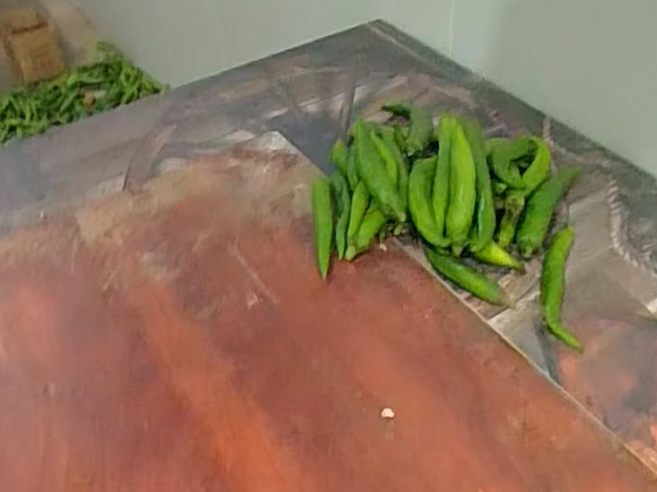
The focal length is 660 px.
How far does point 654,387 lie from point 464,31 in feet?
2.487

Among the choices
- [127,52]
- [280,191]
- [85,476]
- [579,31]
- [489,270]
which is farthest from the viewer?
[127,52]

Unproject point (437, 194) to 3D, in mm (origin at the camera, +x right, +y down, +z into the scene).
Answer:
(100, -47, 603)

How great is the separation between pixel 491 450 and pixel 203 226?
34.8 cm

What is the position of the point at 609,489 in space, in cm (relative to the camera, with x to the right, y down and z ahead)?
(18.3, 15.9, 43.5)

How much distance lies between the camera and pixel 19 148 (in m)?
0.793

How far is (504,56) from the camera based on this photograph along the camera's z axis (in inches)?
45.11

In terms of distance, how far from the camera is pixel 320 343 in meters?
0.540

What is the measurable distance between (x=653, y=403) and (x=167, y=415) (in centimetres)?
36.4

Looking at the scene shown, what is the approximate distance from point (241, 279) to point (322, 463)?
20.1 cm

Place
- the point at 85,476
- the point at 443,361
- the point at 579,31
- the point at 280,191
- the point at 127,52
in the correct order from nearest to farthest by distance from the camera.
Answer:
the point at 85,476 < the point at 443,361 < the point at 280,191 < the point at 579,31 < the point at 127,52

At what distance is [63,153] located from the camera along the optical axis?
2.540ft

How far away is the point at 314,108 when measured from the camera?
835mm

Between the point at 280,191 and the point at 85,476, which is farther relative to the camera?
the point at 280,191

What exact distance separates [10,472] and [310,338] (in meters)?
0.239

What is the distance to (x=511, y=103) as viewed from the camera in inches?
32.00

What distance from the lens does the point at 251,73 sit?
87.8 centimetres

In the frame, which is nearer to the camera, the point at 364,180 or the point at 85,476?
the point at 85,476

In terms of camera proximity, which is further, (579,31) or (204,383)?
(579,31)

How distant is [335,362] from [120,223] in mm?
281

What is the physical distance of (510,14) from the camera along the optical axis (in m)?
1.089

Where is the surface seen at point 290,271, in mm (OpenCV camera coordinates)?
(-35, 23, 604)

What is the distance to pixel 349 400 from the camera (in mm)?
492
